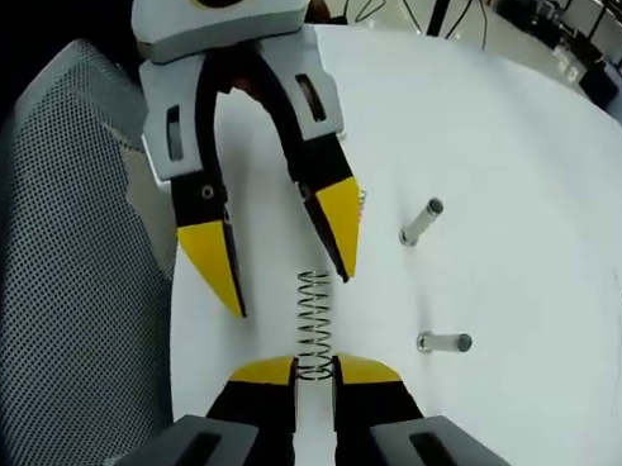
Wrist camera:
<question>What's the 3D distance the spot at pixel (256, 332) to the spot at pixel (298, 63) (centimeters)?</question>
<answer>17.5 centimeters.</answer>
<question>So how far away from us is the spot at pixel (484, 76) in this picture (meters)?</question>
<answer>0.323 meters.</answer>
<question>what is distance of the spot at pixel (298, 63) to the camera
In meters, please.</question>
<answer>0.108 meters.</answer>
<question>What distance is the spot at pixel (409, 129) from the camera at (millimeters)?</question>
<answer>262 millimeters.</answer>
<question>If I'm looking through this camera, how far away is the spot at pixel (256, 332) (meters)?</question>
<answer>0.187 meters.</answer>
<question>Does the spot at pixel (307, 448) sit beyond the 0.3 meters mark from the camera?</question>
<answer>No.</answer>
